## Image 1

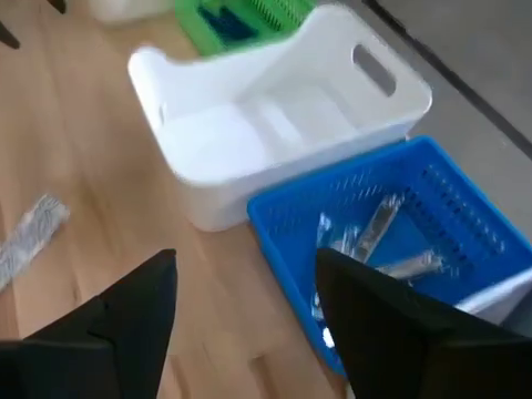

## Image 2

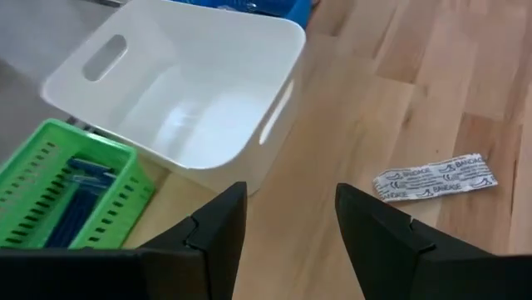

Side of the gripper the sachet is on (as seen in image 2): right
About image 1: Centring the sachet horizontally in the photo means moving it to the right.
